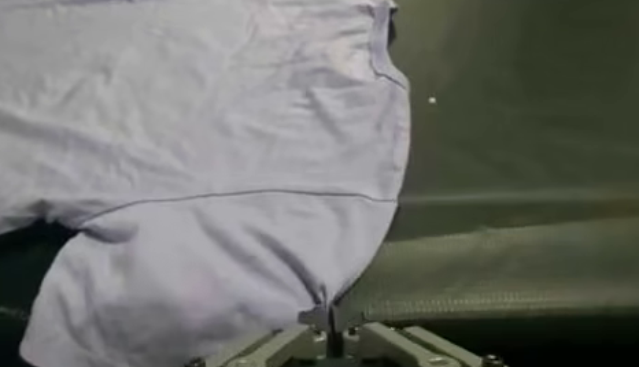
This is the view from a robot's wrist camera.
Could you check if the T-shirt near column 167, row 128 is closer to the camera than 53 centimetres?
yes
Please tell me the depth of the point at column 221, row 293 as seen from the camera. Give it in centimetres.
24.7 centimetres
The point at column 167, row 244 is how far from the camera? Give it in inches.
10.2 inches
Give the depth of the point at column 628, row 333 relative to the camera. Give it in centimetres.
22.1 centimetres
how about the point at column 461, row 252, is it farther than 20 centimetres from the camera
yes
